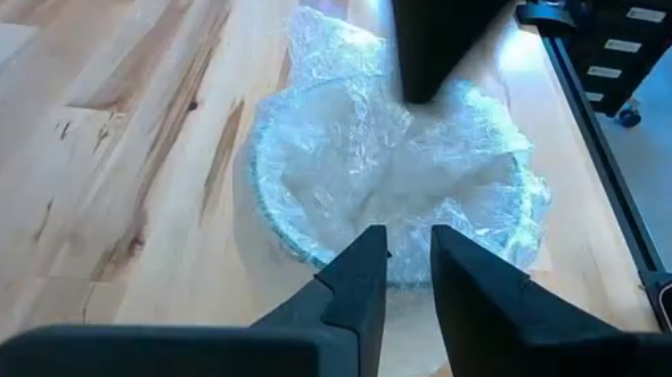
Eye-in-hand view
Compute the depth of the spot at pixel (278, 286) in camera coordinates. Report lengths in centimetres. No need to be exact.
Roughly 22 cm from the viewpoint.
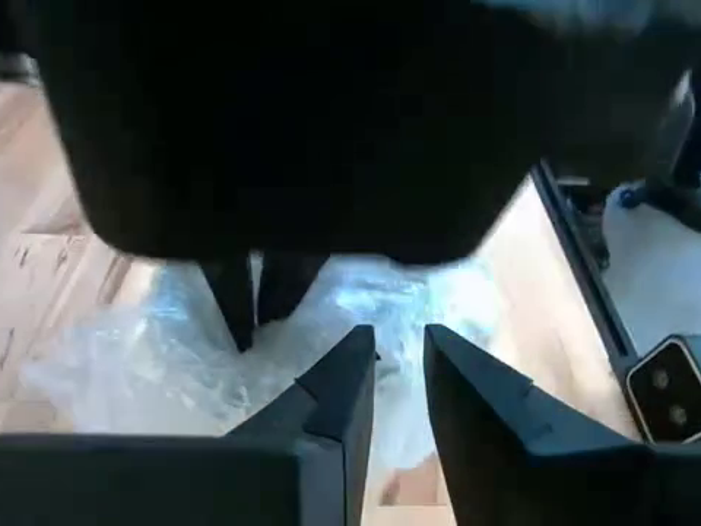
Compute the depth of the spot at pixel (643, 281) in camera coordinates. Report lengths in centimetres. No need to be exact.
Roughly 126 cm from the viewpoint.
